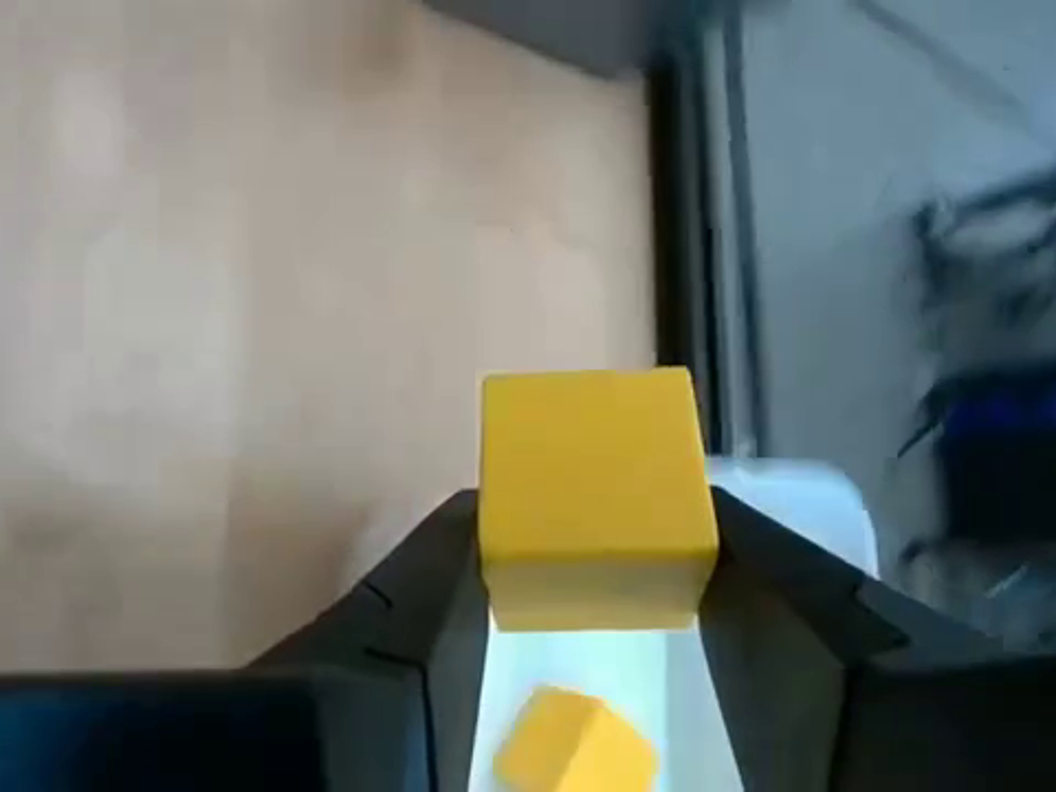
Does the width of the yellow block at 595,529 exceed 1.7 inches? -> no
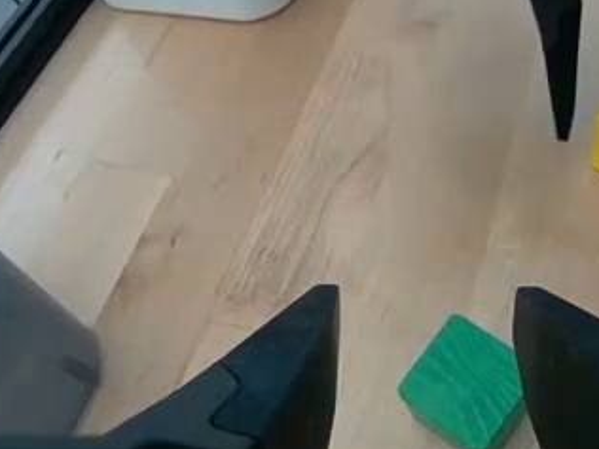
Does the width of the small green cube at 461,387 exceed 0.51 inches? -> yes
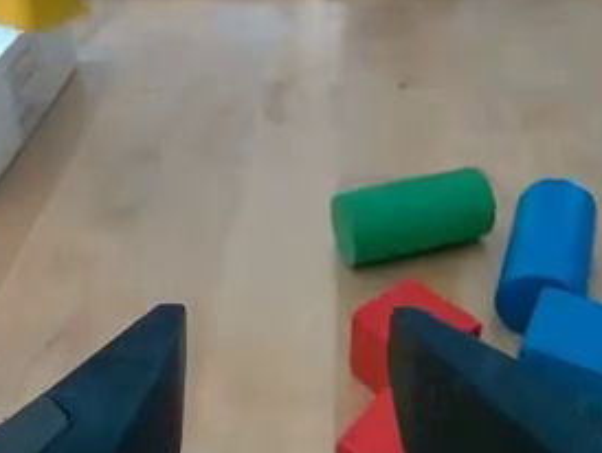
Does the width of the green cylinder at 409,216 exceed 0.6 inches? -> yes
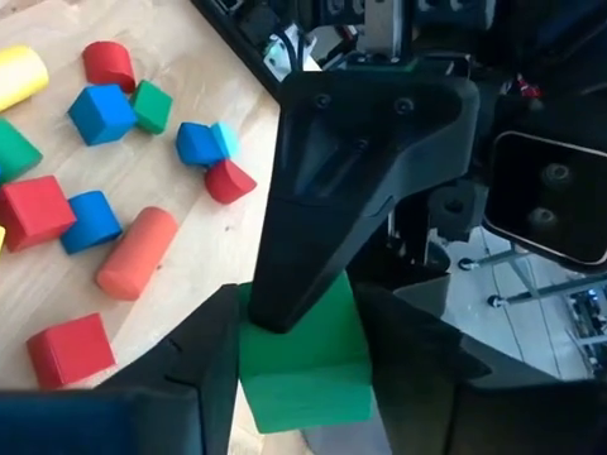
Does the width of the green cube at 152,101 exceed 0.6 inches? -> yes
